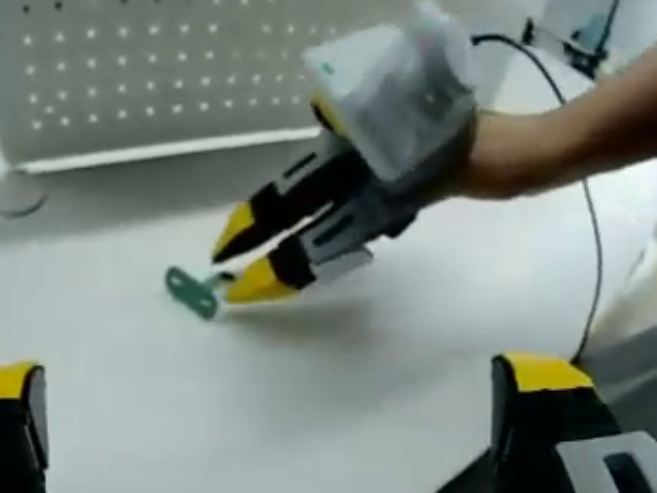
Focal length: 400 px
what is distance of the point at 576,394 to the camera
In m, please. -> ~0.084 metres.
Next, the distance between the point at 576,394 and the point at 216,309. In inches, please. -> ~8.5 inches.
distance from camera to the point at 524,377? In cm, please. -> ~9.7 centimetres.
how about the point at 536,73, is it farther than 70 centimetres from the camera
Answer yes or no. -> Yes.
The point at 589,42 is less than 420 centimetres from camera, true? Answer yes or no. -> Yes.
